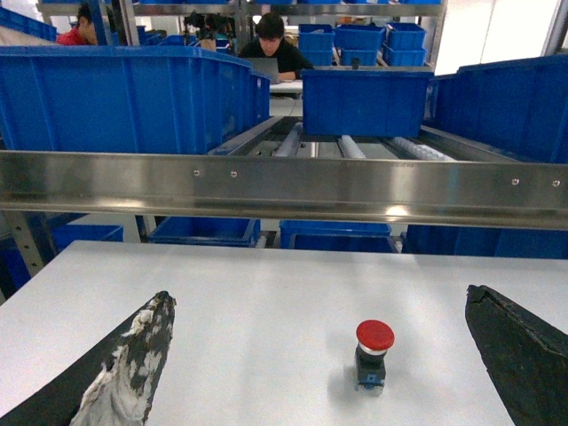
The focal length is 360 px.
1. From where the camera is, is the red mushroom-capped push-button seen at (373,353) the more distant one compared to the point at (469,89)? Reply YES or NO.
NO.
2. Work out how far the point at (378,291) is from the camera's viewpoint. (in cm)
Roughly 53.1 cm.
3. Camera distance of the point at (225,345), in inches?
Roughly 17.2 in.
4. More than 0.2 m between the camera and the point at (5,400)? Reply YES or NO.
YES.
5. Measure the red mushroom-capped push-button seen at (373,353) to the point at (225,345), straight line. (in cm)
Roughly 18.3 cm.
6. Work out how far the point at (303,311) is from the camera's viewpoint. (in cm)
Roughly 49.4 cm.
